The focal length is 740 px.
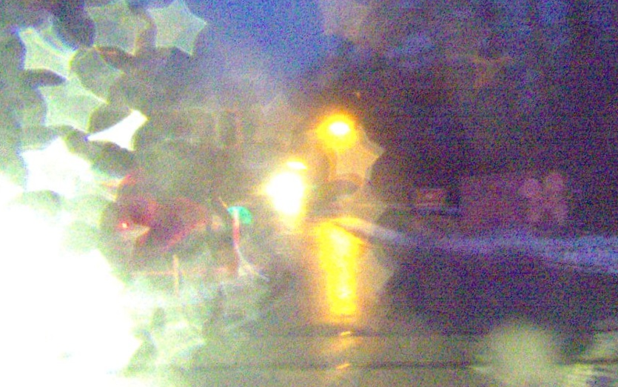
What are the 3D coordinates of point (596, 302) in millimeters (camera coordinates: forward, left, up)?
(9957, -4034, -1486)

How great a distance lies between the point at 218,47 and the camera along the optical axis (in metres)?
11.0

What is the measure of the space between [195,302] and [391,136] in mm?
45201

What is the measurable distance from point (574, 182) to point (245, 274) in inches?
411

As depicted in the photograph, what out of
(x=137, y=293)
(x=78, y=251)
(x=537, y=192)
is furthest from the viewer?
(x=537, y=192)

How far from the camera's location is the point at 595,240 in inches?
718

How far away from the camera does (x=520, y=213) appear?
20.9 meters

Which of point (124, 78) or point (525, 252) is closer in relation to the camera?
point (525, 252)

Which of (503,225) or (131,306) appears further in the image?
(503,225)

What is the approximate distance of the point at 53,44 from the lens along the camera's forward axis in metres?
26.6

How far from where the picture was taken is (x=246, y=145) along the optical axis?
496 inches

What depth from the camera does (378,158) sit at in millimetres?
50237

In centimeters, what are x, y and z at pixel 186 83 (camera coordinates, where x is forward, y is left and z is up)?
(8104, 1277, 1137)

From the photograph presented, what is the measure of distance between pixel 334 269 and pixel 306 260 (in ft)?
7.75

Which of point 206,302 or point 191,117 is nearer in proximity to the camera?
point 206,302

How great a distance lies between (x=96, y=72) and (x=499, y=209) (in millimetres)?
16105

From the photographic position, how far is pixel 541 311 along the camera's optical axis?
929 centimetres

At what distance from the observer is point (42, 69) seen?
85.7ft

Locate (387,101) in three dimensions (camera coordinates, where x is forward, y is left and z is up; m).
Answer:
(53.96, -5.85, 6.56)

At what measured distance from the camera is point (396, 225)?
28.2 m

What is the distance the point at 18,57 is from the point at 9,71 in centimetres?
154

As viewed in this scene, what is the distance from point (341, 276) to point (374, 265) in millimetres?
2071

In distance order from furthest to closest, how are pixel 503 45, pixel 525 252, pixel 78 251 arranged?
pixel 503 45, pixel 525 252, pixel 78 251
